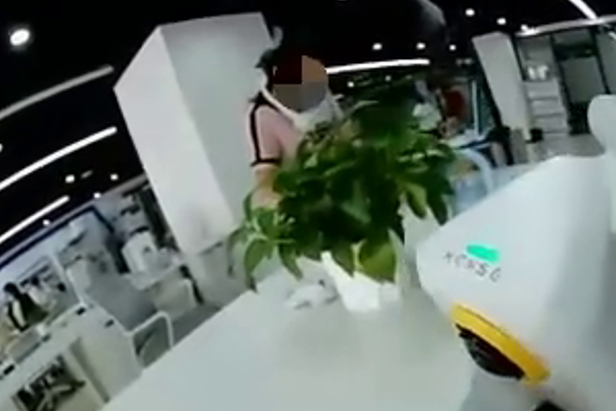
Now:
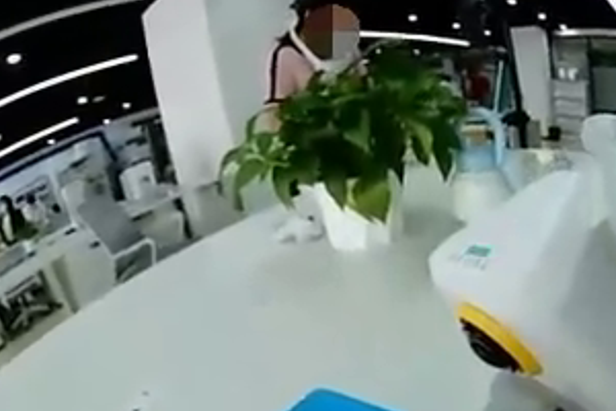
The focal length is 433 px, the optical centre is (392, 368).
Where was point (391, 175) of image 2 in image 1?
[392, 236]
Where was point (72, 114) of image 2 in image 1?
[62, 192]
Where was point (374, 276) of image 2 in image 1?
[390, 337]
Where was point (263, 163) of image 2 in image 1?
[268, 242]
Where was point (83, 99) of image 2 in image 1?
[70, 177]
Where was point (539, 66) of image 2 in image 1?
[508, 71]
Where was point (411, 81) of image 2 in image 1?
[395, 137]
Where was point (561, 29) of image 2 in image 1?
[523, 30]
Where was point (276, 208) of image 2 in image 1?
[285, 276]
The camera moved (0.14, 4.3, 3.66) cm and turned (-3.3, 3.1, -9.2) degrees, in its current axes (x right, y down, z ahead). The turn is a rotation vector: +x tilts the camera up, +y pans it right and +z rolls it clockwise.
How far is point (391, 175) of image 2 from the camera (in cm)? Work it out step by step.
Same point in image 1: (392, 236)
Lens distortion: too large to triangulate
Depth by eye ≈ 58.5 cm
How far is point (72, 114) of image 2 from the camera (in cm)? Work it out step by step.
Same point in image 1: (62, 192)
Lens distortion: too large to triangulate
Depth by eye ≈ 313.5 cm
